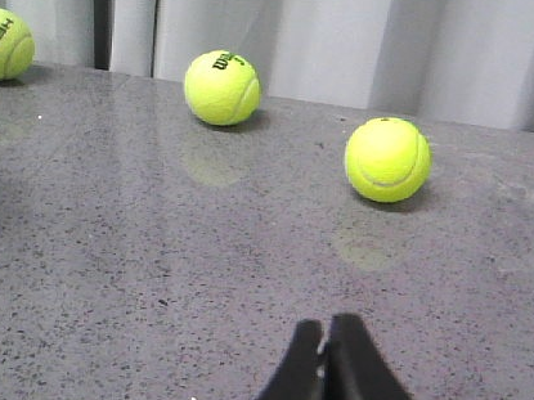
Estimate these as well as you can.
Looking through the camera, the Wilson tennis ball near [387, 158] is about 47.0 centimetres away.
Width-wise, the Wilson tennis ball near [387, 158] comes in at 6.5 centimetres.
